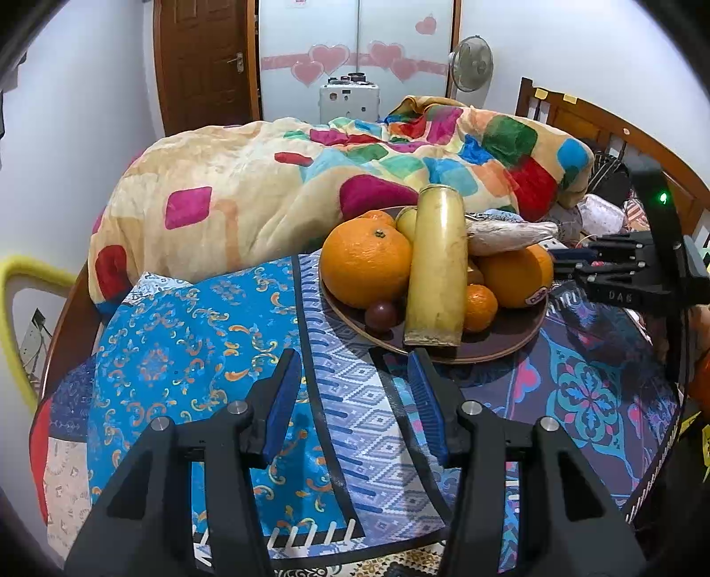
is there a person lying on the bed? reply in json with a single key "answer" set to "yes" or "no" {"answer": "no"}
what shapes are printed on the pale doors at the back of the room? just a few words pink hearts
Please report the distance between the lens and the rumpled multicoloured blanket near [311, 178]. 41.0 cm.
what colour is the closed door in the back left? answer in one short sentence the door is dark brown.
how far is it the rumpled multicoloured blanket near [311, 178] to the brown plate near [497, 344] 36.7 cm.
